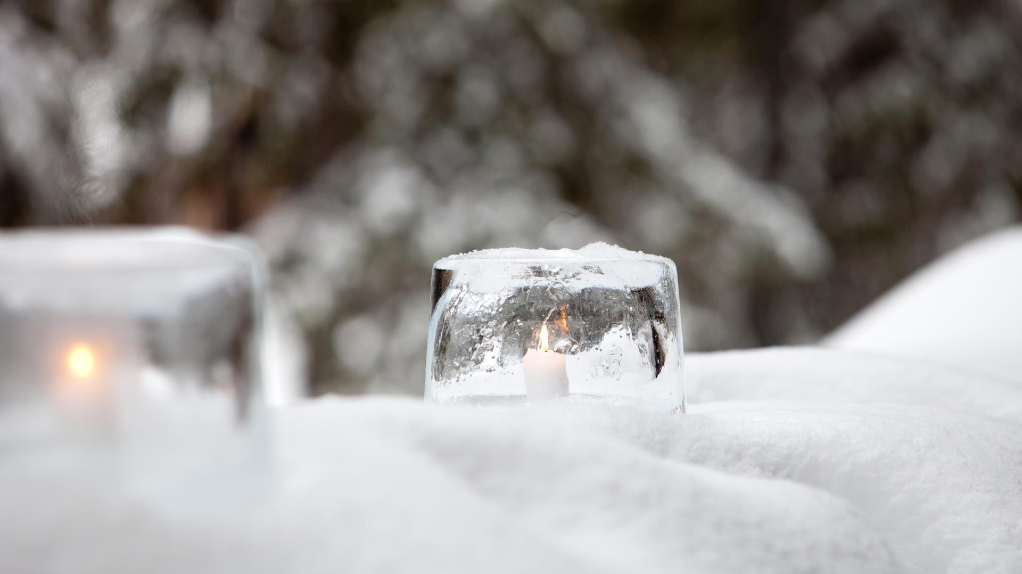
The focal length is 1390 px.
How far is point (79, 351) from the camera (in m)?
0.841
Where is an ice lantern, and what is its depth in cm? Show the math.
Location: (556, 327)
Opposite edges: (429, 326), (681, 329)
Size in pixels = √((681 − 429)² + (329 − 326)²) = 252 px
Real size ≈ 21.6 cm
Depth = focal length × real size ÷ size in pixels = 1390 × 21.6 ÷ 252 = 119.1 cm
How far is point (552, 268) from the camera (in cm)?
119.5
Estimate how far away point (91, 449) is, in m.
0.836
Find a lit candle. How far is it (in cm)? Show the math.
Location: (545, 371)
Opposite edges: (543, 324), (547, 400)
Size in pixels = √((547 − 543)² + (400 − 324)²) = 76 px
Real size ≈ 6.6 cm
Depth = focal length × real size ÷ size in pixels = 1390 × 6.6 ÷ 76 = 120.7 cm
